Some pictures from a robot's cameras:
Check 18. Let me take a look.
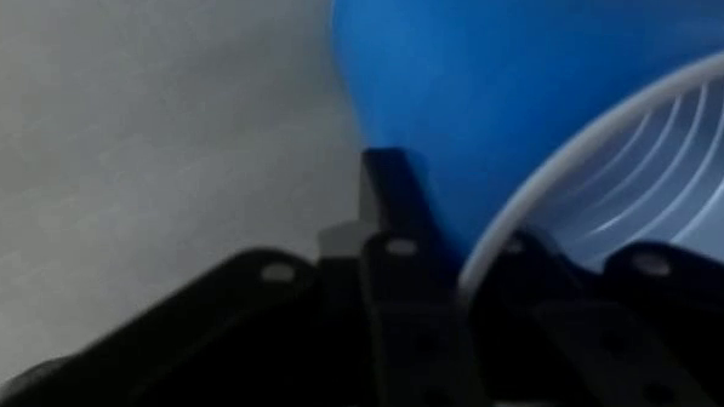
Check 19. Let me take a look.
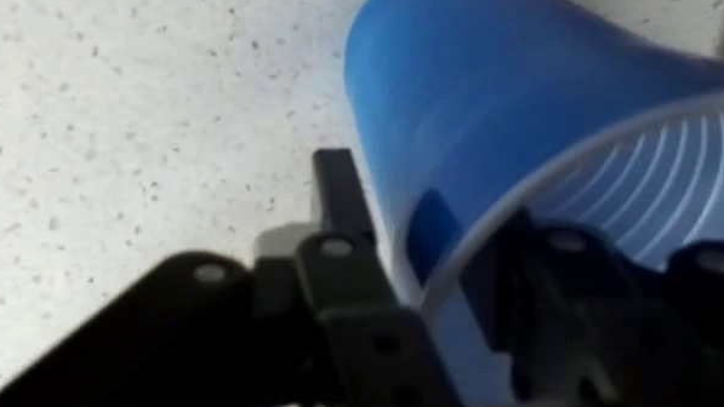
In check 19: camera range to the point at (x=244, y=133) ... 10.0 inches
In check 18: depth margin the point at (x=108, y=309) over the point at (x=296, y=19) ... 1.5 inches
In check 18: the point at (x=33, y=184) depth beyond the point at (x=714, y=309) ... 4.4 inches
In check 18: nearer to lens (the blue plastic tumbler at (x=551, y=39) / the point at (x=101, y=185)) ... The blue plastic tumbler at (x=551, y=39)
